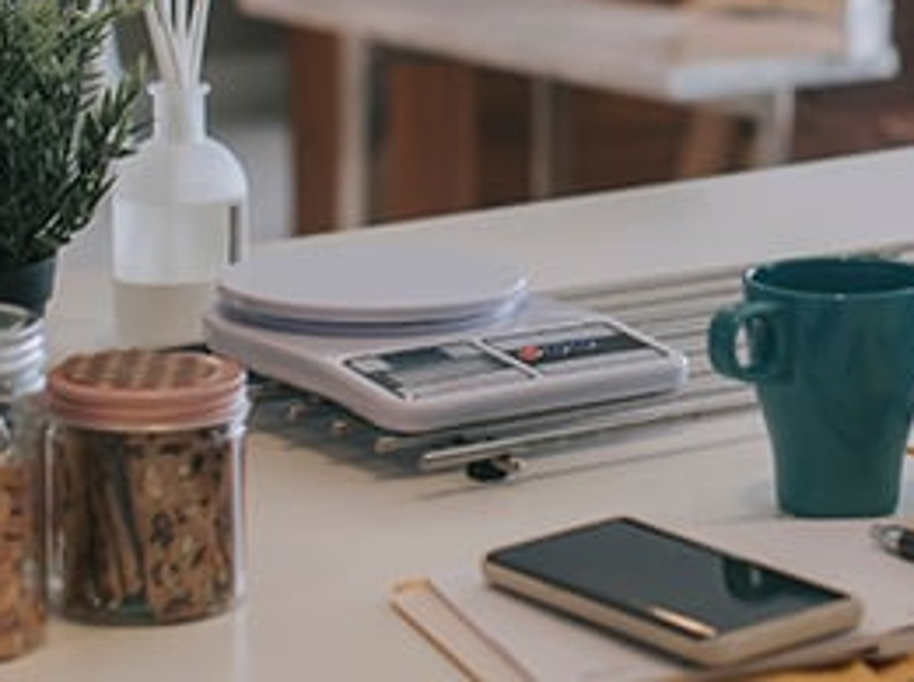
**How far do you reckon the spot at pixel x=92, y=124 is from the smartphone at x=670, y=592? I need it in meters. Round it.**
The spot at pixel x=92, y=124 and the smartphone at x=670, y=592 are 0.4m apart.

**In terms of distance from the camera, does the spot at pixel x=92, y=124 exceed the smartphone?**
Yes.

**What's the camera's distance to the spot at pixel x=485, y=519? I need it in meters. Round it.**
The depth of the spot at pixel x=485, y=519 is 1.9m.

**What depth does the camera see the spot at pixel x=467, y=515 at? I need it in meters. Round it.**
The distance between the lens and the spot at pixel x=467, y=515 is 1.9m.

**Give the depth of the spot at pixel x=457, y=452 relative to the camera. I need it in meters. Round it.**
The spot at pixel x=457, y=452 appears at a camera distance of 1.9m.

